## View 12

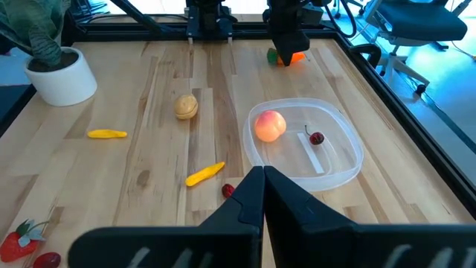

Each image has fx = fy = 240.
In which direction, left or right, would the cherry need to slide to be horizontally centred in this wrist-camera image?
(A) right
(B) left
(B)

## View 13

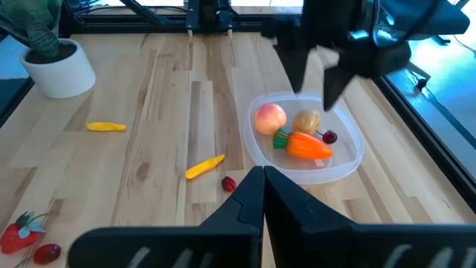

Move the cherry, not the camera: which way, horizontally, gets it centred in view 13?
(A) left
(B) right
(B)

